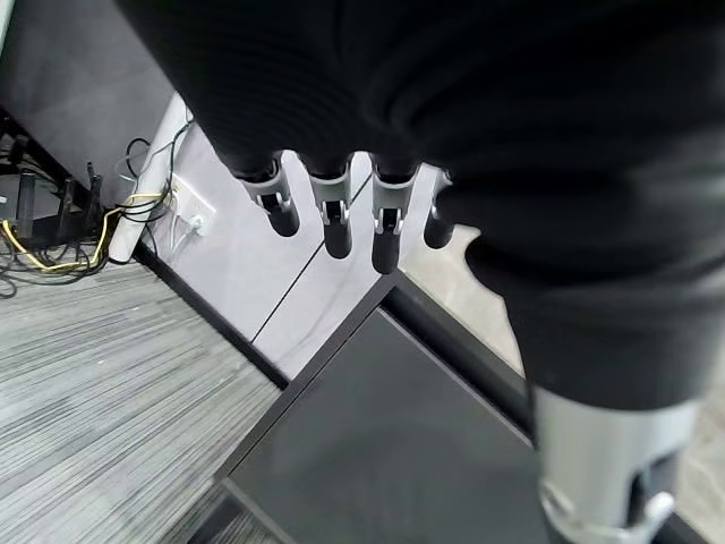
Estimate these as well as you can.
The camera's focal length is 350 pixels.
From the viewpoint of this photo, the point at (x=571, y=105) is 4.5 centimetres away.
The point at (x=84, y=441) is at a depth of 55.9 centimetres.
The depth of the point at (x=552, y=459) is 9.8 centimetres.
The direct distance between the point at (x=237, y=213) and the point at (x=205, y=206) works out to 8.2 centimetres.
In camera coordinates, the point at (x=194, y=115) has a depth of 7.5 centimetres.
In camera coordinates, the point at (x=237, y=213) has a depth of 83.2 centimetres.
